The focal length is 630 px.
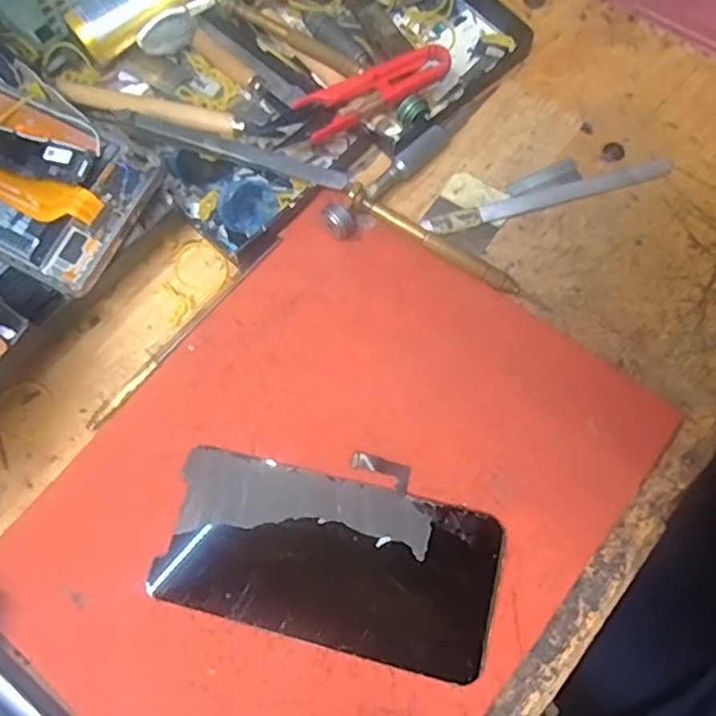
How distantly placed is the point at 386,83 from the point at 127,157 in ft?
0.437

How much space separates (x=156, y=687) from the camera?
25.7 cm

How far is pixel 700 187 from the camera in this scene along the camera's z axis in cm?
31.7

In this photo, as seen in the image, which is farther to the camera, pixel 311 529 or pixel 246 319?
pixel 246 319

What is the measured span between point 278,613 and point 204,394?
102mm

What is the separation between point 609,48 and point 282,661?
352mm

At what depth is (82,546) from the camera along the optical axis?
276 mm

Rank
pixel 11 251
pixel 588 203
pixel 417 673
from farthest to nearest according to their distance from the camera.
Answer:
1. pixel 588 203
2. pixel 11 251
3. pixel 417 673

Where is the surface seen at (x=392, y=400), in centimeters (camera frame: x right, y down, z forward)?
(1.6, 2.0, 28.8)

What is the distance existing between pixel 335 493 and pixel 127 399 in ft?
0.356

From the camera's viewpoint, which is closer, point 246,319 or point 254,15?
point 246,319

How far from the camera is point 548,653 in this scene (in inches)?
10.07

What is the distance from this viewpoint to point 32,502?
0.937 ft

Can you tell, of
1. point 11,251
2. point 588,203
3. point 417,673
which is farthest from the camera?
point 588,203

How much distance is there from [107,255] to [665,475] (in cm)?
26.5

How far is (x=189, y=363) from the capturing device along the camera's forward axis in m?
0.299

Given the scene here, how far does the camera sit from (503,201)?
32.1 cm

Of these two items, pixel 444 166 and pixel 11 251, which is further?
pixel 444 166

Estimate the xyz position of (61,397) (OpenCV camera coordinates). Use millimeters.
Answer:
(-144, 19, 304)

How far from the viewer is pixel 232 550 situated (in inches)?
10.65

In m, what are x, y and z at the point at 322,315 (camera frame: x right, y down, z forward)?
(-0.017, -0.021, 0.303)

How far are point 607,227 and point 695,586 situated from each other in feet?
0.846

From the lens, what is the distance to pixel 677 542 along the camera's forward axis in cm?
42.5
